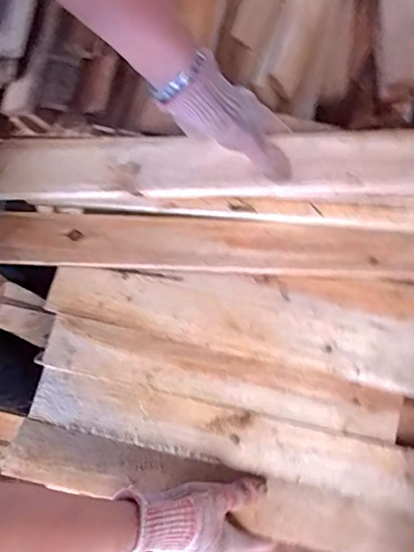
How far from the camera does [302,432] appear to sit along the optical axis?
19.96 inches

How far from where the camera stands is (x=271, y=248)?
556mm

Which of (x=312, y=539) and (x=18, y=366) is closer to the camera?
(x=312, y=539)

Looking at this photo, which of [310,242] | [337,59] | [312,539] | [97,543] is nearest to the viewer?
[97,543]

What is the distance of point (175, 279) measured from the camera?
1.856 ft

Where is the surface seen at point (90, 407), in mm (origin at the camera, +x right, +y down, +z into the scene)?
(-125, 145, 532)

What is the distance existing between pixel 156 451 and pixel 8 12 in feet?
2.319

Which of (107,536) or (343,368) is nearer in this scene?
(107,536)

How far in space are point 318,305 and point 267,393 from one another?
4.52 inches

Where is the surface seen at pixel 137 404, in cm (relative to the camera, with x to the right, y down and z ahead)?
(-7.5, 14.1, 52.8)

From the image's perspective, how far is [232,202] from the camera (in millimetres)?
558

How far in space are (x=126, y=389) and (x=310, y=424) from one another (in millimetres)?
205

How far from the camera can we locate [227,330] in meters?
0.545

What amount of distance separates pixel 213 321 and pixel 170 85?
0.240m

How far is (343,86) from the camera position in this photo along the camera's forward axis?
82.7 centimetres

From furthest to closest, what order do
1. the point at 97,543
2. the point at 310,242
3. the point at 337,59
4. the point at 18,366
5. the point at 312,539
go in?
the point at 337,59 > the point at 18,366 > the point at 310,242 > the point at 312,539 > the point at 97,543

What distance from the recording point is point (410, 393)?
0.513 m

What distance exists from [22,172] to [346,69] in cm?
56.7

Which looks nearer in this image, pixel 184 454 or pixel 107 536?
pixel 107 536

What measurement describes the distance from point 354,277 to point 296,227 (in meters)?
0.087

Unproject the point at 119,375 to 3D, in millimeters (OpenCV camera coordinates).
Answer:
(-96, 111, 540)

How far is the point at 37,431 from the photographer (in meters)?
0.525

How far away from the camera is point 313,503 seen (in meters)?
0.482
